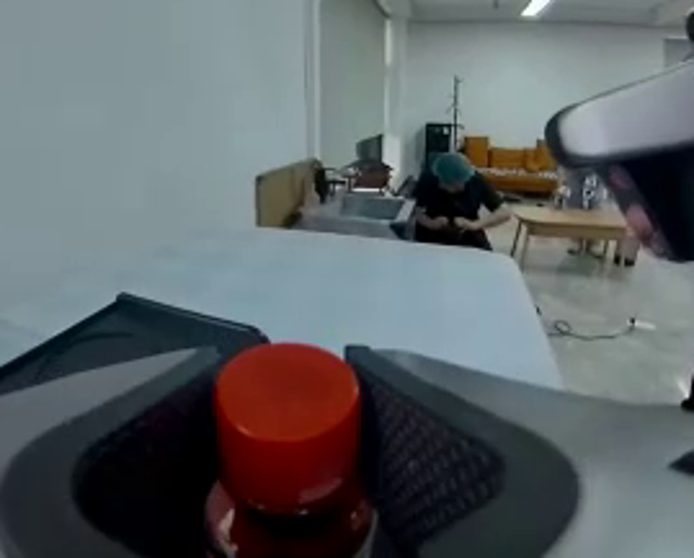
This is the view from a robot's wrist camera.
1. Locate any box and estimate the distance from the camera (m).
<99, 337>, 0.26 m
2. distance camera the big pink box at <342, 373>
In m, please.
Not in view.
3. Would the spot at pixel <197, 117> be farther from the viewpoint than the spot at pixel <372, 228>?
No.
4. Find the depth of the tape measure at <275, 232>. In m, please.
Not visible.
